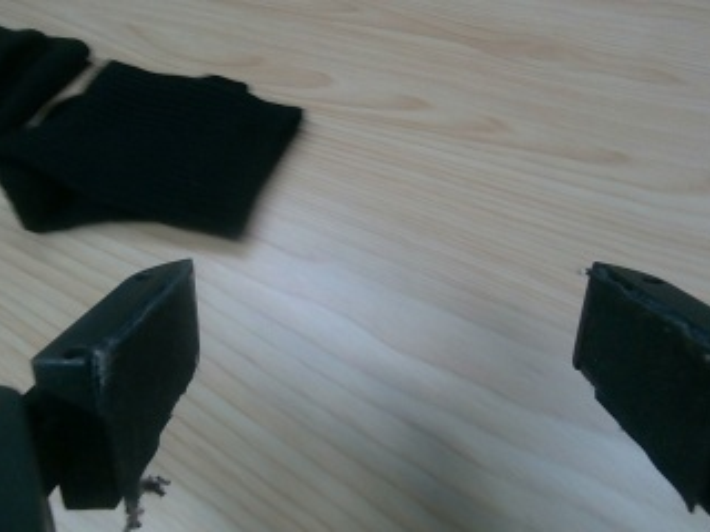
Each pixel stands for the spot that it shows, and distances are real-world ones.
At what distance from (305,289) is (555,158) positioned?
11.4cm

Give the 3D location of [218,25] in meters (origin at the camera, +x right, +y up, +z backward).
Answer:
(-0.078, 0.137, -0.271)

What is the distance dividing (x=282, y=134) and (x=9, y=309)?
4.90 inches

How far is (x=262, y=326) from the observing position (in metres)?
0.162

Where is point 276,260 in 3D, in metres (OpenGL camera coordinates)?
(-0.029, 0.002, -0.176)

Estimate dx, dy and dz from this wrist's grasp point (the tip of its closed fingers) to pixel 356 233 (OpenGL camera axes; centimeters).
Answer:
(-0.5, 1.8, -6.8)

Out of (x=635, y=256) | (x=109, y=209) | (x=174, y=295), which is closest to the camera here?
(x=174, y=295)

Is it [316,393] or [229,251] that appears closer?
[316,393]

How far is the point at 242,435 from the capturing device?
0.142m

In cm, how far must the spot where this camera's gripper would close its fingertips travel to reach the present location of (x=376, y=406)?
4.8

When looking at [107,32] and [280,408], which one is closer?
[280,408]

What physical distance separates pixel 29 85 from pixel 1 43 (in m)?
0.024

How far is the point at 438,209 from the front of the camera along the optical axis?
0.608 feet

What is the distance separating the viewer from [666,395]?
0.075 m

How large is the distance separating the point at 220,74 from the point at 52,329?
0.486 feet

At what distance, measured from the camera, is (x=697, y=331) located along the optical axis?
0.230 feet

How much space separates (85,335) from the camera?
0.066m

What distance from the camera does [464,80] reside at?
0.227m

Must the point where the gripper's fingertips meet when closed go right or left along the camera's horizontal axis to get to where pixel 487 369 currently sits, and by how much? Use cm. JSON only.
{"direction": "right", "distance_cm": 3.5}

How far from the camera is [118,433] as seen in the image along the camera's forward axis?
0.067 meters

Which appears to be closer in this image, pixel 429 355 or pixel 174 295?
pixel 174 295

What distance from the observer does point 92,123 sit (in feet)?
0.667

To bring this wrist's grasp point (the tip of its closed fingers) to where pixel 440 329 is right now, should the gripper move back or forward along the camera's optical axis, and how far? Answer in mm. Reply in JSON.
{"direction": "forward", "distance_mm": 45}

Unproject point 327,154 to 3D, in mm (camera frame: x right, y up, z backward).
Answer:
(-12, 48, -205)

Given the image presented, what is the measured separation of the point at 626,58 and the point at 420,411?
0.645ft

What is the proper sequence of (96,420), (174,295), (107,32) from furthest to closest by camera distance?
(107,32)
(174,295)
(96,420)

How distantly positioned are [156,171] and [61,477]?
149mm
